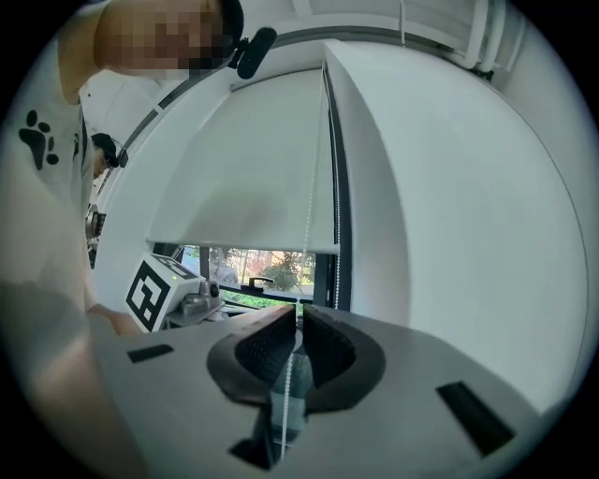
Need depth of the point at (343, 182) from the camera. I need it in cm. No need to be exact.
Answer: 33 cm.
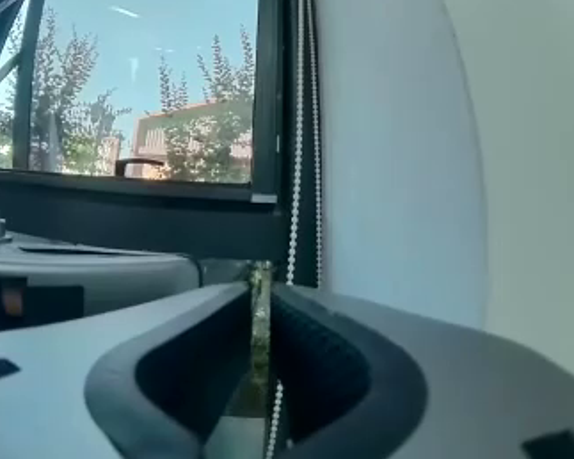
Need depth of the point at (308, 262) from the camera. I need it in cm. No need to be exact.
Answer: 31 cm.
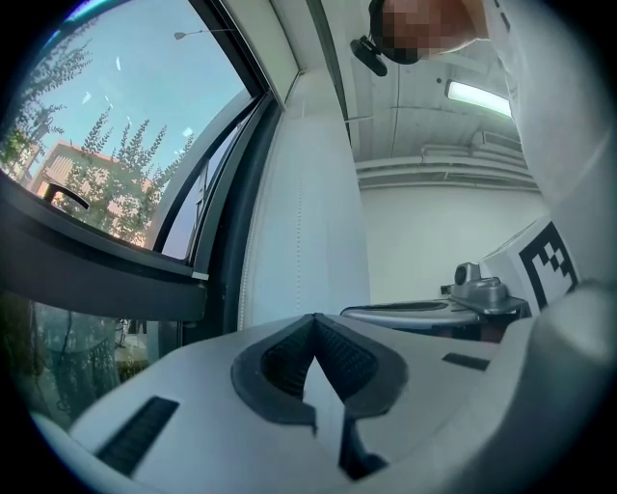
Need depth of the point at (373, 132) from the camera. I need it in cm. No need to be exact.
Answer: 141 cm.
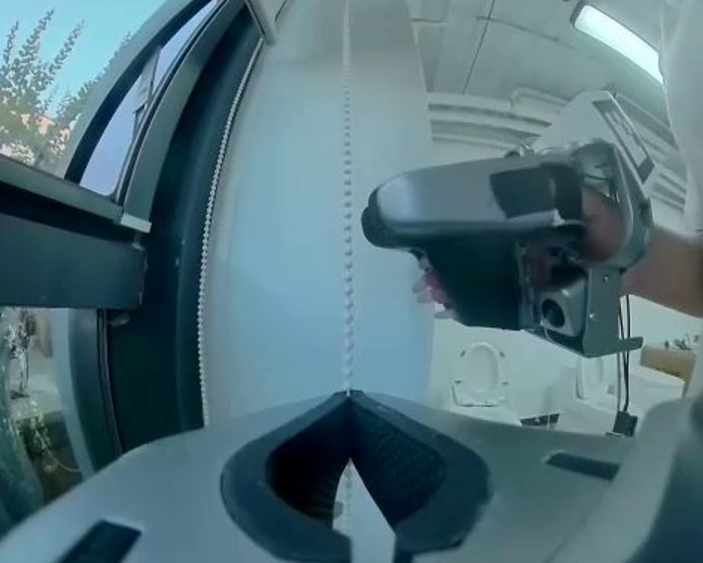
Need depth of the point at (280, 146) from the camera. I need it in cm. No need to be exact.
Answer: 22 cm.
